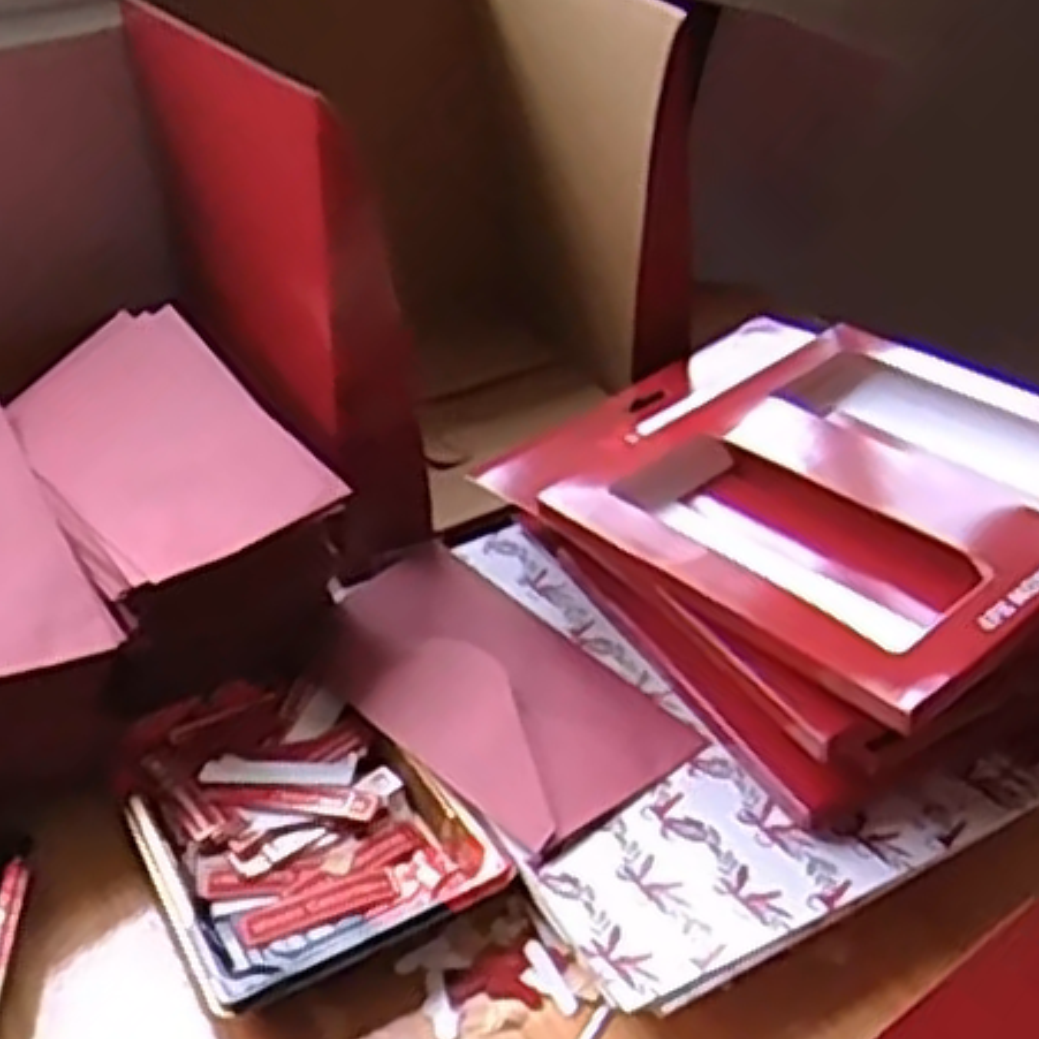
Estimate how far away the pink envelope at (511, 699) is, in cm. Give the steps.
Opposite edges: (350, 587), (621, 808)
Physical size ≈ 14.4 cm
Apparent size = √((621 - 350)² + (808 - 587)²) = 350 px
Focal length ≈ 1410 px
Distance = focal length × physical size / apparent size = 1410 × 14.4 / 350 = 58.0 cm
